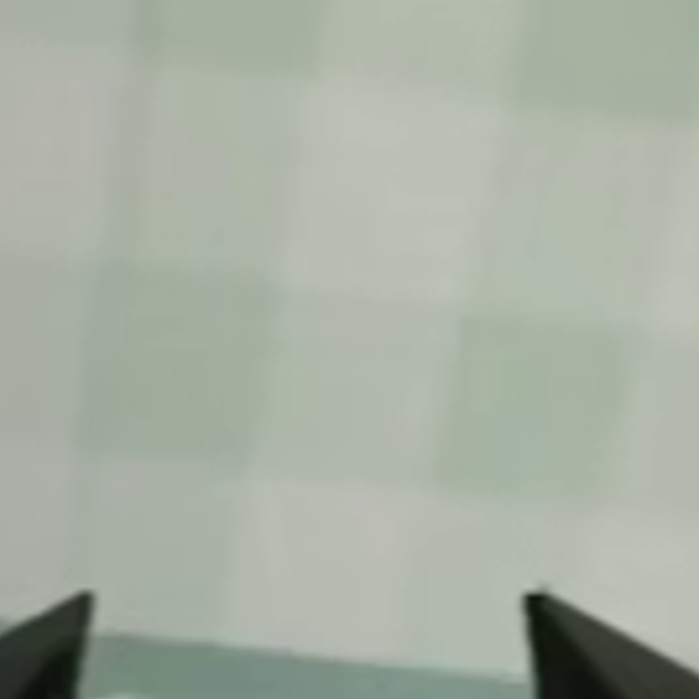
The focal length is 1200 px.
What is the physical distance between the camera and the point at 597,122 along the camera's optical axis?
0.906 ft

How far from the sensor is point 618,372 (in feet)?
0.949

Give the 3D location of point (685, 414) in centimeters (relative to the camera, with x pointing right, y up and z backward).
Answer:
(8.1, -1.6, -29.2)

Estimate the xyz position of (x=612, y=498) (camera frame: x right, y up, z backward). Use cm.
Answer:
(6.5, -3.7, -29.6)

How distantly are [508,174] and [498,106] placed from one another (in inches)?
0.61

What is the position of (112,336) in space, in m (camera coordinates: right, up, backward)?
(-0.056, 0.003, -0.280)

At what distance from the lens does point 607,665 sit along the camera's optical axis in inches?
6.41

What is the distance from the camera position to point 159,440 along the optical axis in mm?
287

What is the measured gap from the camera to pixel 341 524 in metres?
0.294

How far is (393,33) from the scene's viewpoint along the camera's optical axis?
0.882 ft

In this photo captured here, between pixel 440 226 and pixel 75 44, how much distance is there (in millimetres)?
91

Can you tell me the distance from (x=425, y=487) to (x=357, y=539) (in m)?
0.021

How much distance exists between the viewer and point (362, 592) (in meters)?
0.298

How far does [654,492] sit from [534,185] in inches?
3.23

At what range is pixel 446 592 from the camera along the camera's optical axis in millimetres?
299

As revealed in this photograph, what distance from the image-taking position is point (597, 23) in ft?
0.887

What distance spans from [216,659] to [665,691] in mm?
167

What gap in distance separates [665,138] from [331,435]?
0.103 meters
